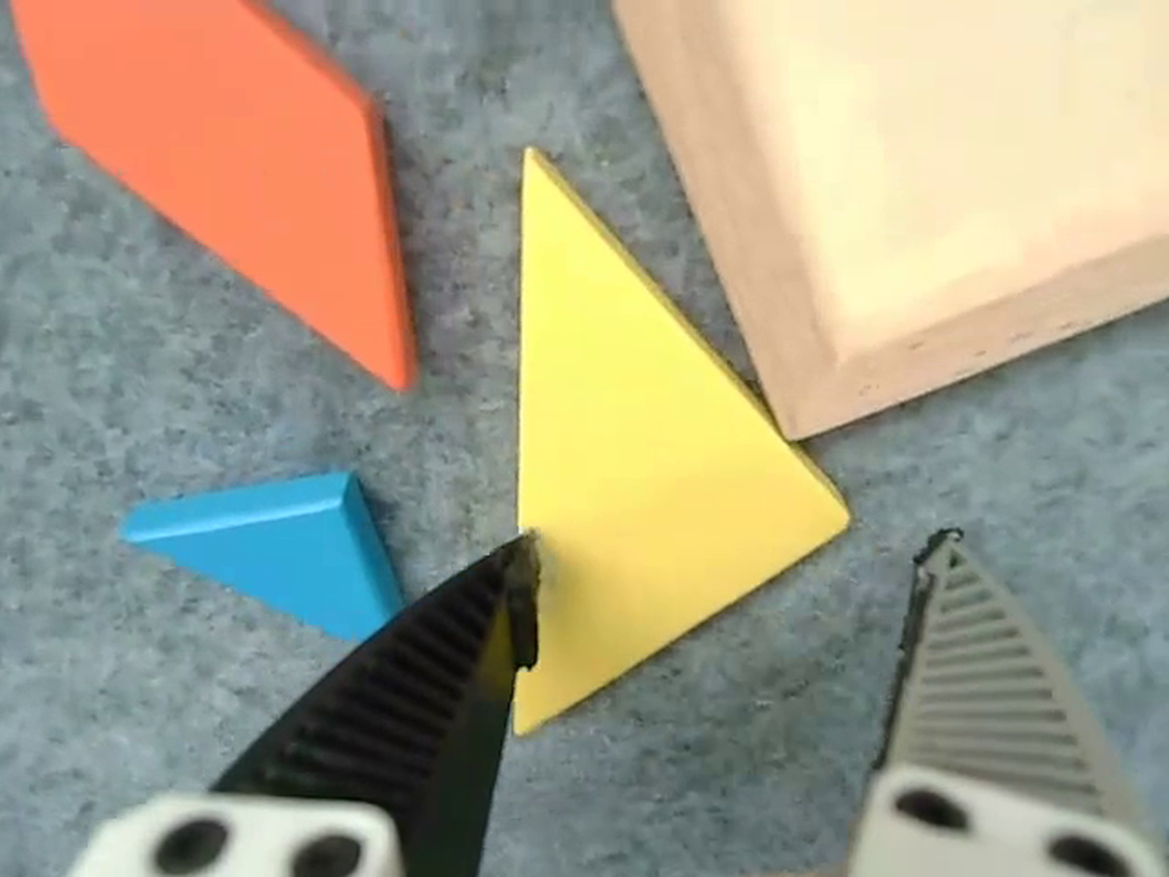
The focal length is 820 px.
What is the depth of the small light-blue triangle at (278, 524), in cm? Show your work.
Real span ~ 2.0 cm
Opposite edges: (247, 594), (300, 478)
Apparent span = sqrt((300 - 247)**2 + (594 - 478)**2) = 128 px
Distance = focal length * real span / apparent span = 820 * 2.0 / 128 = 12.8 cm
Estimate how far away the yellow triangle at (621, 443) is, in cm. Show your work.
Real span ~ 4.0 cm
Opposite edges: (519, 442), (799, 446)
Apparent span = sqrt((799 - 519)**2 + (446 - 442)**2) = 280 px
Distance = focal length * real span / apparent span = 820 * 4.0 / 280 = 11.7 cm
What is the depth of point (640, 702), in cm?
14.9
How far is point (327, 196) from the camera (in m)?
0.094
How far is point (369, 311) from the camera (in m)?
0.101
